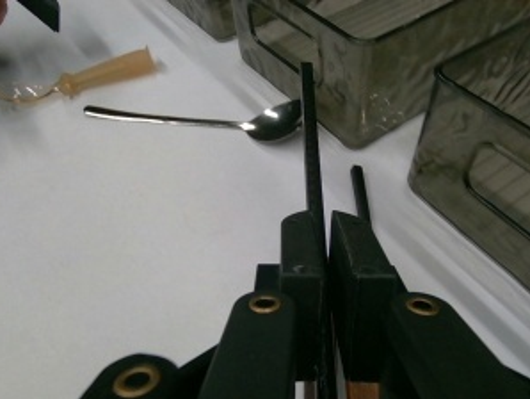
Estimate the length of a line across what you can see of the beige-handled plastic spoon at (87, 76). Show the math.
Actual size ≈ 13.6 cm
Endpoints: (0, 98), (153, 61)
Size in pixels = √((153 - 0)² + (98 - 61)²) = 157 px
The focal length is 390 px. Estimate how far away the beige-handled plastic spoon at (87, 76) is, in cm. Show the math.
Distance from the camera = focal length × actual size / size in pixels = 390 × 13.6 / 157 = 33.8 cm
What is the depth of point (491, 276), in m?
0.194
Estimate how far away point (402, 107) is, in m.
0.247
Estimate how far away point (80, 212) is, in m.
0.243
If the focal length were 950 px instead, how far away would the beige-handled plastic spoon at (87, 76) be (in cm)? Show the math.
Distance from the camera = focal length × actual size / size in pixels = 950 × 13.6 / 157 = 82.3 cm
